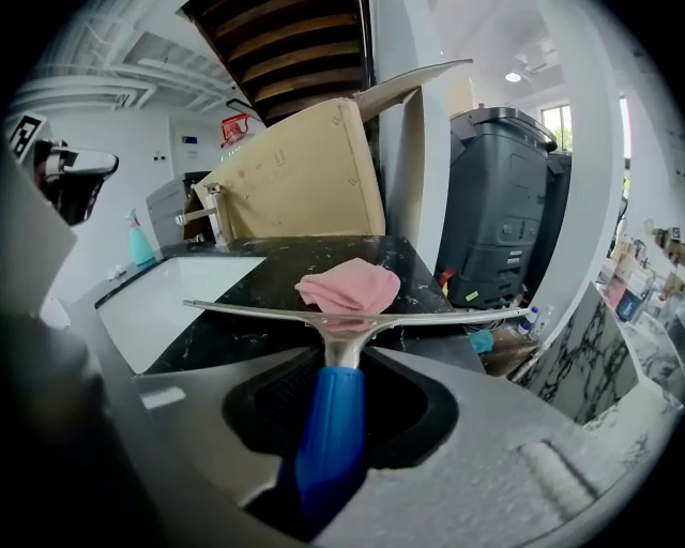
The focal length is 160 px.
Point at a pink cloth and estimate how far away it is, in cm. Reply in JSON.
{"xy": [355, 286], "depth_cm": 16.3}
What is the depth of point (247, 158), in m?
0.30
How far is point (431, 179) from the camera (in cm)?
45.9
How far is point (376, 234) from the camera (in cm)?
38.4
